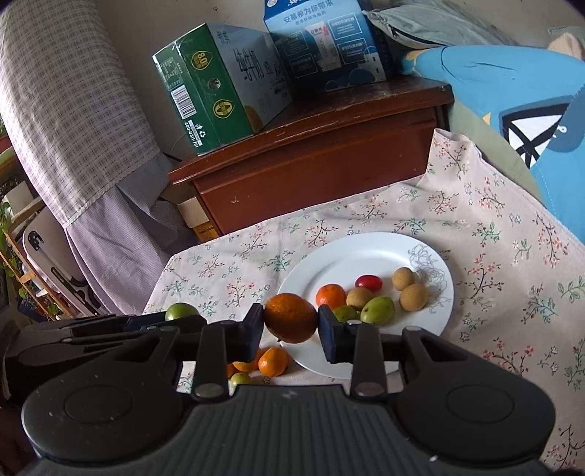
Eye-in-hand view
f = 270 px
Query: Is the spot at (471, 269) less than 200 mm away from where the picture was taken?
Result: No.
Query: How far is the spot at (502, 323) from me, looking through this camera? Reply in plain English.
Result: Maybe 198 mm.
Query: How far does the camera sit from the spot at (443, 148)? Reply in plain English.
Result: It's 329 mm away.
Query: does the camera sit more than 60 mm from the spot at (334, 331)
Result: Yes.
